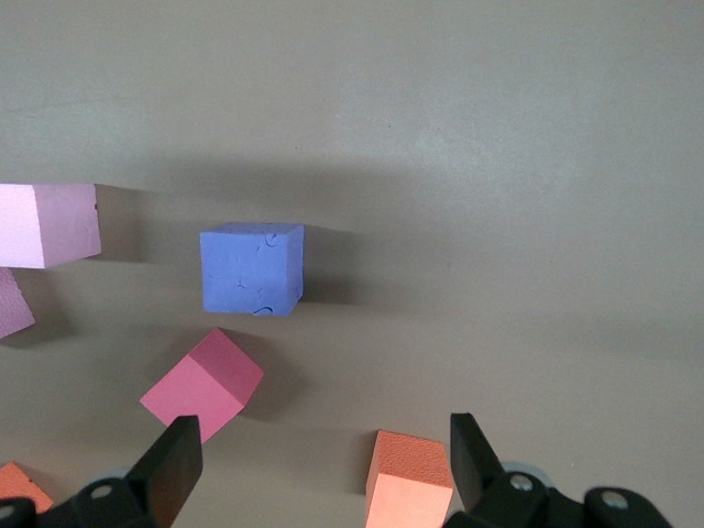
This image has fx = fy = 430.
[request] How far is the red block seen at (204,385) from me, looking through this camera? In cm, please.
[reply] 32.1 centimetres
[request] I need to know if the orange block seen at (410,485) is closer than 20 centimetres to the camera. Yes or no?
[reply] No
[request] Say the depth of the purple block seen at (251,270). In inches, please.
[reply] 11.7 inches
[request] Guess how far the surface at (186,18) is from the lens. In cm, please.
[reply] 31.9 centimetres
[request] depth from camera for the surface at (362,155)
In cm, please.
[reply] 33.4 centimetres
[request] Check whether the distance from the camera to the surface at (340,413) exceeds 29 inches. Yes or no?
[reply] No
